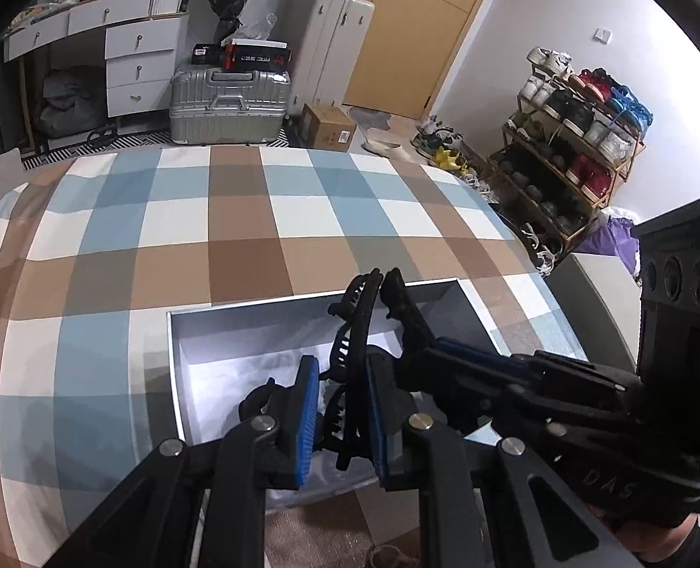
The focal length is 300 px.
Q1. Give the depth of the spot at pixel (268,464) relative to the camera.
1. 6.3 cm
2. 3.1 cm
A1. 1

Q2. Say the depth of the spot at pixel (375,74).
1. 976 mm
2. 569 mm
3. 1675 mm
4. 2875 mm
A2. 3

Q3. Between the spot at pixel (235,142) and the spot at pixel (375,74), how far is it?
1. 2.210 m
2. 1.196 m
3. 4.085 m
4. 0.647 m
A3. 2

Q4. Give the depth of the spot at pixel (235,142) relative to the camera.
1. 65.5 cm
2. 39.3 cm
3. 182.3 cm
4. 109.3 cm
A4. 4

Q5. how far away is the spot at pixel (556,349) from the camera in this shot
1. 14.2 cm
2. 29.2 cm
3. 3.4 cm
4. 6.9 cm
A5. 2

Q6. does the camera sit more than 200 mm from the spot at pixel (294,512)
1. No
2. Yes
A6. 1

